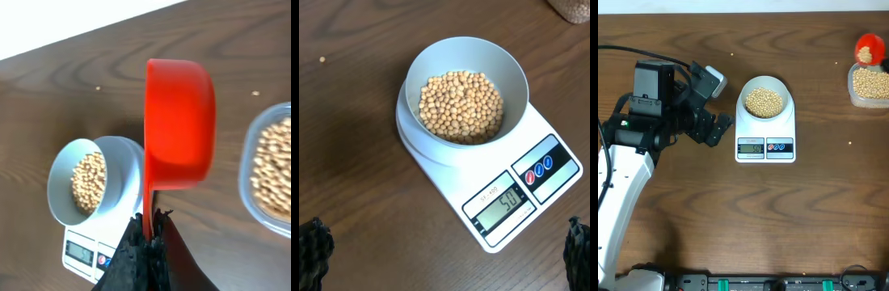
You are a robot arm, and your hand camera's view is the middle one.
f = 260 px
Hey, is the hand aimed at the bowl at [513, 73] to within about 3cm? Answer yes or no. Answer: No.
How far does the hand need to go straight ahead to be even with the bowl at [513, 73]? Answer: ~0.206m.
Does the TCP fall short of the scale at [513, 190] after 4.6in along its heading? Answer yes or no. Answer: Yes.
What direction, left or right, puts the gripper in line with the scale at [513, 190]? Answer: Right.
